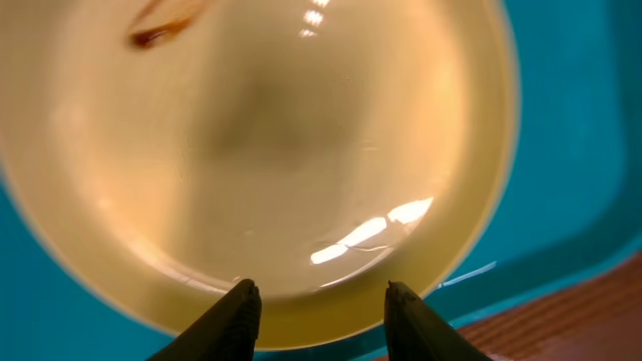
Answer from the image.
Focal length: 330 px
Relative to the end effector, the plate @ x=262, y=150 falls on the left.
Measured from the camera, the plate @ x=262, y=150 is 14 centimeters away.
In the camera picture, the jaws need to travel toward the plate @ x=262, y=150 by going up.
